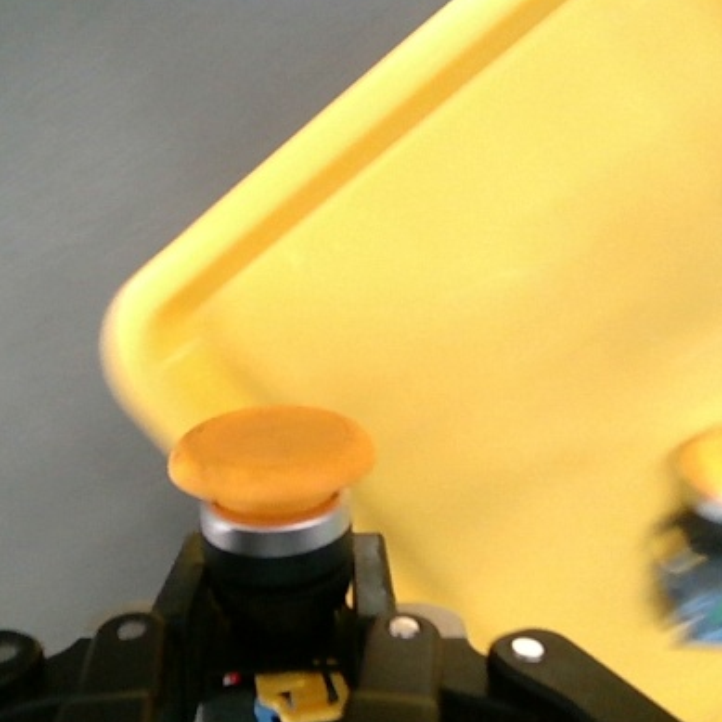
Estimate the true distance between the orange-yellow button seen at (268,463) and the yellow tray seen at (594,227). Answer in cm.
Answer: 17.6 cm
How wide should I open the fingers to get around the orange-yellow button seen at (268,463), in cm?
Answer: 4.1 cm
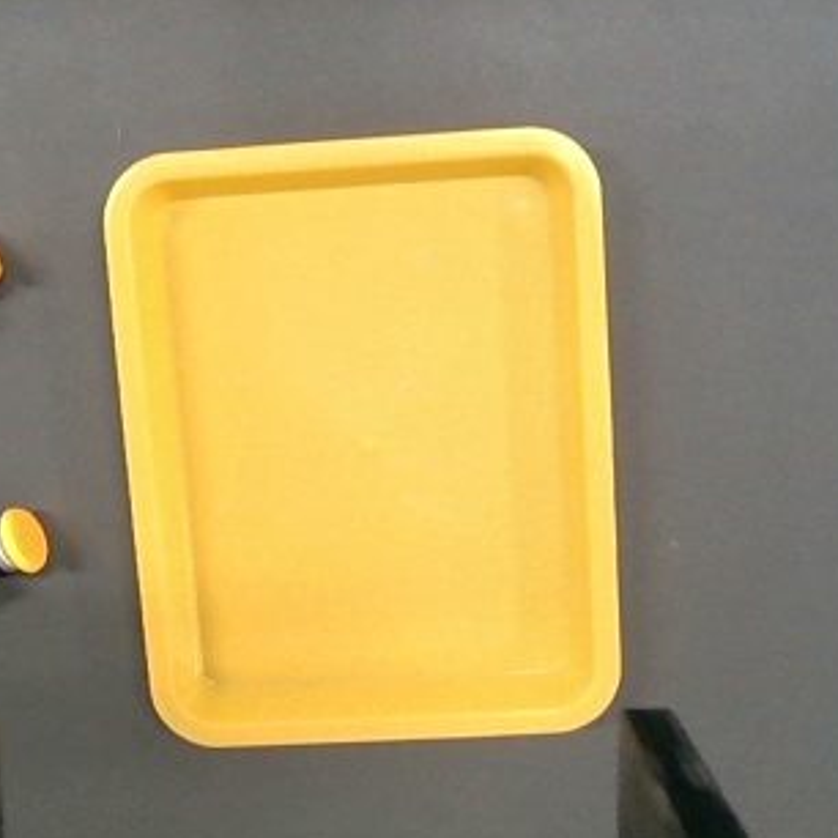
How wide should I open the fingers to get around the yellow tray seen at (360,327), in cm?
Answer: 26.3 cm
